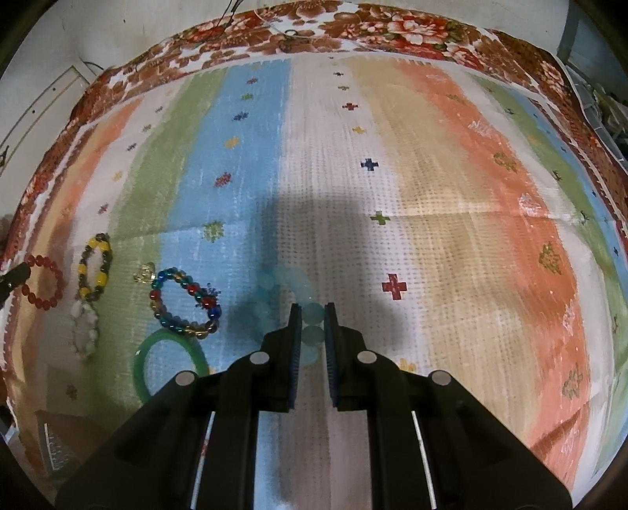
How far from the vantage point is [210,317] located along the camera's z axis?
0.164 m

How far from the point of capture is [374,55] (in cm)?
36.4

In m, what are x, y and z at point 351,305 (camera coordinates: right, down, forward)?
(0.025, 0.035, 0.163)

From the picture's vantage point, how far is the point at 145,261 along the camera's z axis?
0.618 ft

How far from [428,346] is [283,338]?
111 mm

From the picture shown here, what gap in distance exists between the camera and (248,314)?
164 mm

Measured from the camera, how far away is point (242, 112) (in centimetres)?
27.4

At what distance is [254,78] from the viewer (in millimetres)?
324

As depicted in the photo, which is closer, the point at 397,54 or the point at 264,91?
the point at 264,91

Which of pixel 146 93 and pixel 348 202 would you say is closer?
pixel 348 202

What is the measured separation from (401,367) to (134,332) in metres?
0.216

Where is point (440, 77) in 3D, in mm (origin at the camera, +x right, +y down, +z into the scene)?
(244, -340, 322)

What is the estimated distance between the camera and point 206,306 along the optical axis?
0.168 m

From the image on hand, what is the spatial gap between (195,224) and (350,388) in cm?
19.3

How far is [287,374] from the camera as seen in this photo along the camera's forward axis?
70 millimetres

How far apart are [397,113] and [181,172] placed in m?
0.271

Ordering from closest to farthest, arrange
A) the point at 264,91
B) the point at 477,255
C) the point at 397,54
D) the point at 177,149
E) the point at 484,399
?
1. the point at 484,399
2. the point at 477,255
3. the point at 177,149
4. the point at 264,91
5. the point at 397,54
